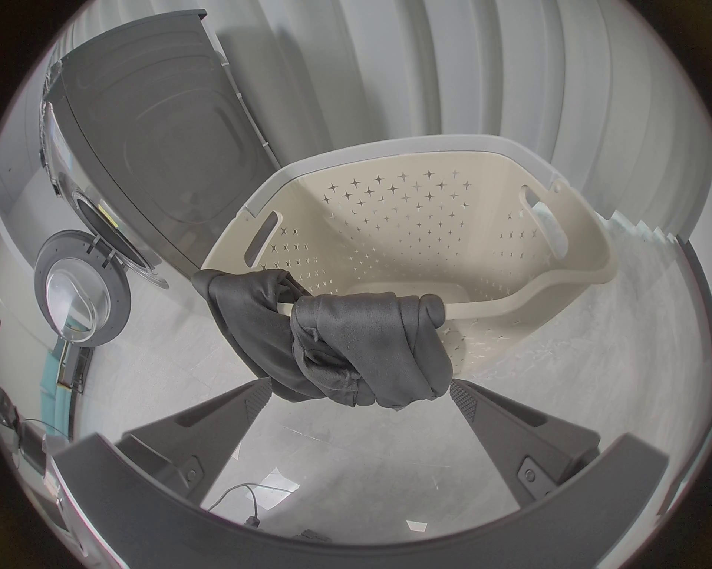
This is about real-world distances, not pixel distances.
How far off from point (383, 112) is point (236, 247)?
562 millimetres

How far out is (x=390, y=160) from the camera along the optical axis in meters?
0.26

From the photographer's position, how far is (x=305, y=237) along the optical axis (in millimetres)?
356

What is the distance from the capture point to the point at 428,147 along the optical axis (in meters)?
0.23

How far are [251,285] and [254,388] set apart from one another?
3.31 inches

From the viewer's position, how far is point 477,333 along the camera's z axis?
0.16m

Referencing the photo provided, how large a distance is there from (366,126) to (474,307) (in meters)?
0.62

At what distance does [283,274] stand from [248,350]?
87 mm

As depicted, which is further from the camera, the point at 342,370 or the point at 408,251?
the point at 408,251

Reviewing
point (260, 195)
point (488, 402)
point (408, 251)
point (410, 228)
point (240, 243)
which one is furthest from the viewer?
point (408, 251)

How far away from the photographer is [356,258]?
46.0cm

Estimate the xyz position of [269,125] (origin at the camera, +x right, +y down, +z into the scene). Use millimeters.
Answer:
(-269, -488, 456)

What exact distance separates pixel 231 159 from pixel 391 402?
56.7 cm

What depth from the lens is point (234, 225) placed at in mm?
221

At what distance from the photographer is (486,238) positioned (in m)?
0.30

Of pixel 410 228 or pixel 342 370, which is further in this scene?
pixel 410 228

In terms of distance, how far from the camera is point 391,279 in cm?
50.5

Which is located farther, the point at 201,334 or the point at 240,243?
the point at 201,334

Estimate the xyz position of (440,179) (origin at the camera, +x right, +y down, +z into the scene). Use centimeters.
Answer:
(13.1, -16.5, 26.6)

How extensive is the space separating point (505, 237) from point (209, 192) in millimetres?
544

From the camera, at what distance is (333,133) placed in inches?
18.97

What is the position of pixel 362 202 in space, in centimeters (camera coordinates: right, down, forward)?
(1.0, -14.7, 33.2)

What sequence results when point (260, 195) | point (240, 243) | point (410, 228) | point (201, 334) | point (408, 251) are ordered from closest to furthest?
point (240, 243)
point (260, 195)
point (410, 228)
point (408, 251)
point (201, 334)
